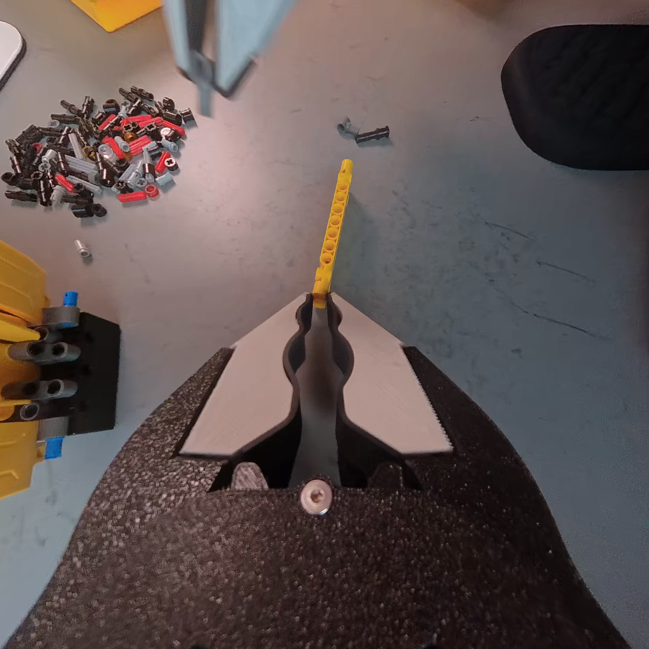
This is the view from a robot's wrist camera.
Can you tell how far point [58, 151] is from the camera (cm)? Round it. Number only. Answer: 18
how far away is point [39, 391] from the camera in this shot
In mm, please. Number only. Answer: 113
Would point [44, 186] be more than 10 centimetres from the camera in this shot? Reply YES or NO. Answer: YES.
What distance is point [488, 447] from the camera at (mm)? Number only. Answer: 65
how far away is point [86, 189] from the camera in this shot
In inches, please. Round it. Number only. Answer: 7
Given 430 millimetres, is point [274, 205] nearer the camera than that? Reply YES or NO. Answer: YES.
